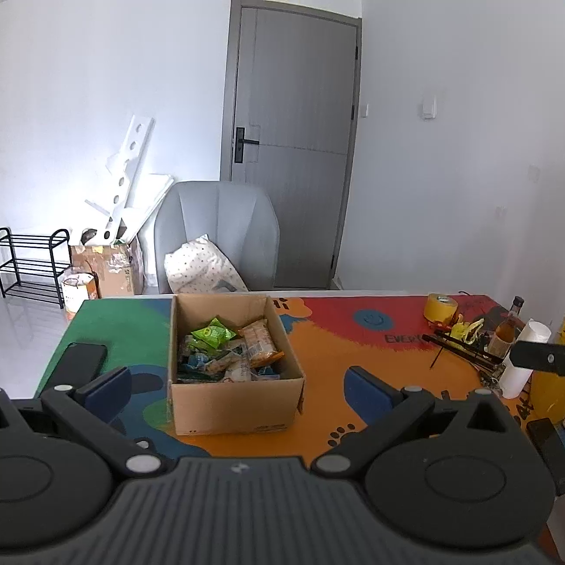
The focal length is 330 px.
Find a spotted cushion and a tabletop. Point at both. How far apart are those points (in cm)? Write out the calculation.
Spotted cushion: pixel (199, 270), depth: about 114.6 cm
Tabletop: pixel (334, 349), depth: about 57.2 cm
Difference in the image plane: about 36.4 cm
Depth difference = 114.6 - 57.2 = 57.4 cm
Total distance = sqrt(difference in the image plane^2 + depth difference^2) = sqrt(36.4^2 + 57.4^2) = 68.0 cm
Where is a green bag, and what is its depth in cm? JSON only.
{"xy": [212, 334], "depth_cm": 47.1}
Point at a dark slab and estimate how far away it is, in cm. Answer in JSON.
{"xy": [76, 362], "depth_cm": 47.3}
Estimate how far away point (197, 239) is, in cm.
117.1
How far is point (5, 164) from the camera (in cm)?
173.4
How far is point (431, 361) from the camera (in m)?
0.538
